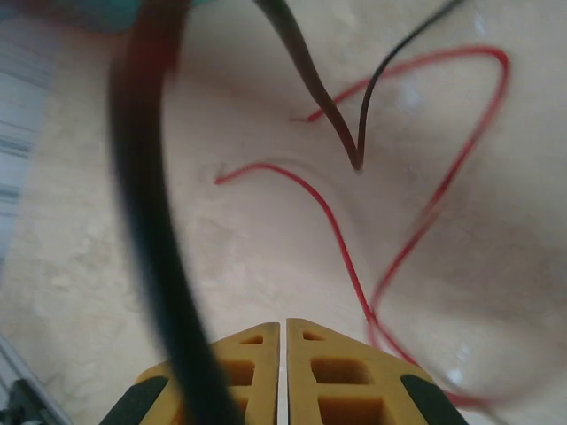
sideways move needed to align with the teal basket located at (x=97, y=15) (mm)? Roughly is fine.
=> 176 to the left
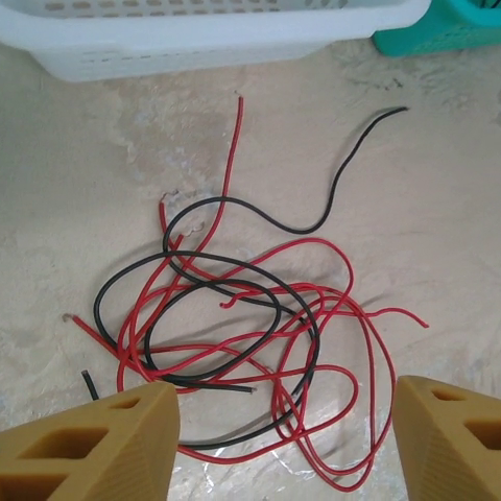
sideways move needed to align with the teal basket located at (x=453, y=25) (mm)? Roughly is fine.
=> 119 to the right
